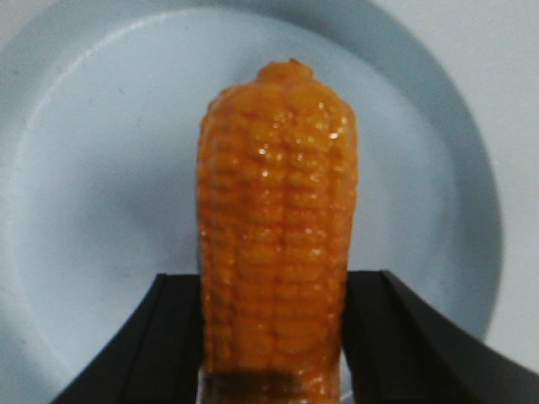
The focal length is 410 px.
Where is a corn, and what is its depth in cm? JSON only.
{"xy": [278, 157], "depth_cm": 9.1}
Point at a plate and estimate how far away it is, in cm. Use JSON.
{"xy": [109, 82], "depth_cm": 15.2}
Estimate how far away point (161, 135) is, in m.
0.152
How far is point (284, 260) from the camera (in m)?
0.094
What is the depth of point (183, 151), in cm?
15.1
